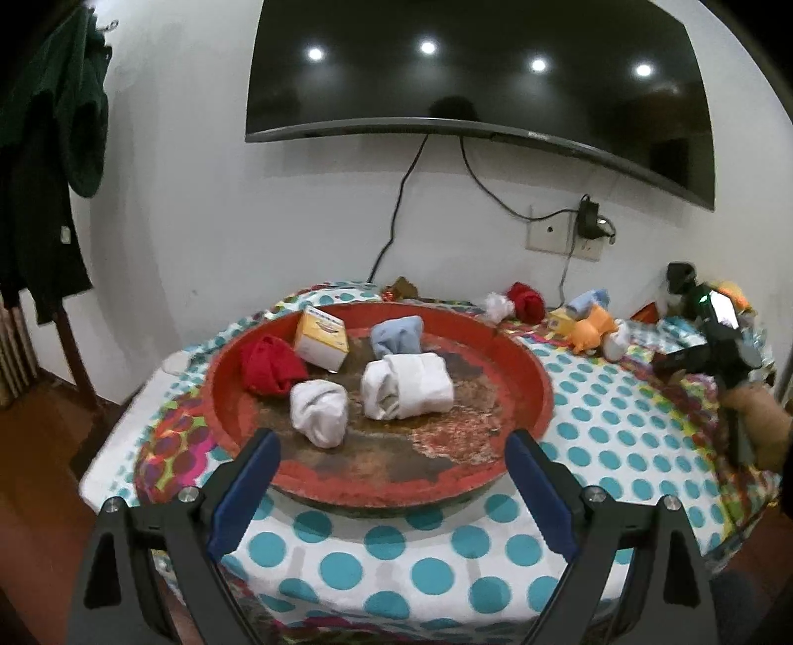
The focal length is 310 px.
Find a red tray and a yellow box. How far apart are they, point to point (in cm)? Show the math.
Red tray: at (430, 458), depth ≈ 22.1 cm
Yellow box: at (320, 339), depth ≈ 31.0 cm
Difference in the image plane ≈ 13.8 cm
Depth difference = 31.0 − 22.1 = 8.9 cm
Total distance = √(difference in the image plane² + depth difference²) = √(13.8² + 8.9²) = 16.4 cm
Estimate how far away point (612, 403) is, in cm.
27.8
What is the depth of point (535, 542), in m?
0.147
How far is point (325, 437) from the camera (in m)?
0.218
